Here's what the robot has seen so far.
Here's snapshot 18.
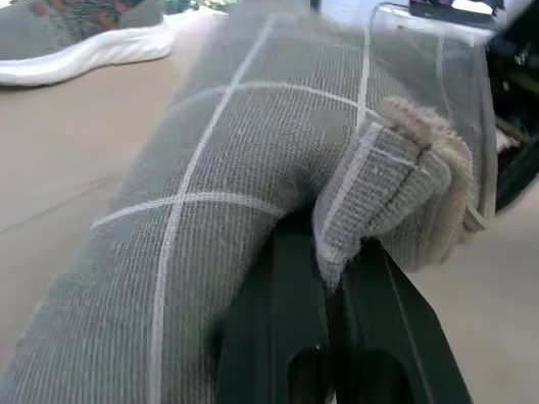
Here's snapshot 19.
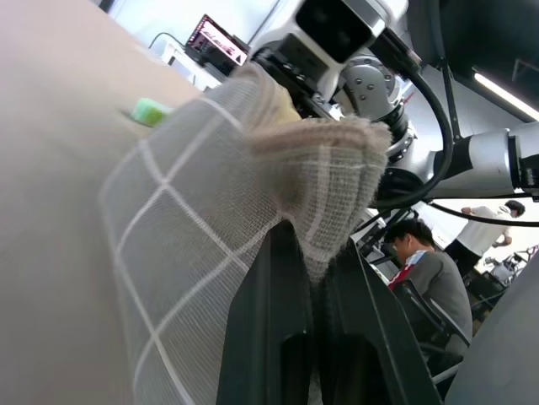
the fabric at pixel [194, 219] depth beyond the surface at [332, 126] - 5.1 cm
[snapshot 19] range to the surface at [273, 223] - 9.4 cm
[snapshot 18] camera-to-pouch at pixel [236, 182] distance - 8.1 cm
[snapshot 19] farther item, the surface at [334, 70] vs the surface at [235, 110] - the surface at [334, 70]
